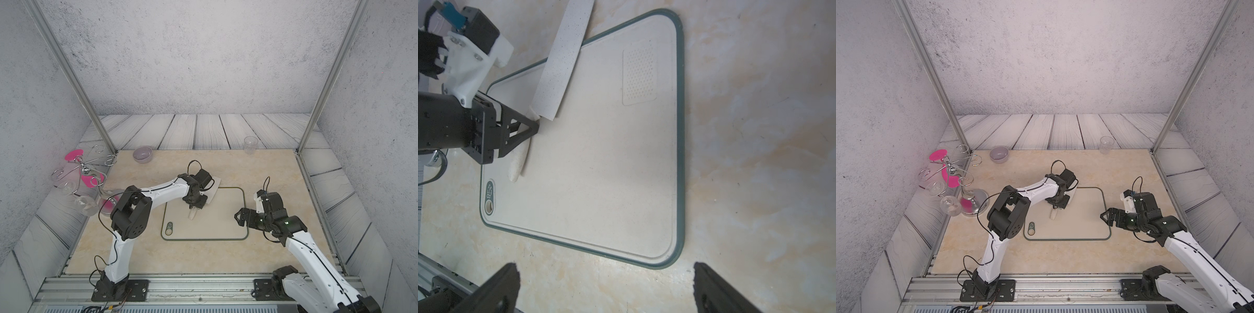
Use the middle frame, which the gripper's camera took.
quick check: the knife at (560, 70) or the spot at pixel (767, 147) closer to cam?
the spot at pixel (767, 147)
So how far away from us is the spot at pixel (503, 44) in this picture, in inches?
7.7 inches
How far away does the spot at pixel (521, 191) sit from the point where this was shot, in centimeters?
29.3 centimeters
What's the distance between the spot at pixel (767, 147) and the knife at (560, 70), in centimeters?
28.1 centimeters
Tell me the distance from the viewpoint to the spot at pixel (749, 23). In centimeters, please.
18.5 centimeters
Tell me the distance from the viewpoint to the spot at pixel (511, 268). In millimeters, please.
79 millimeters
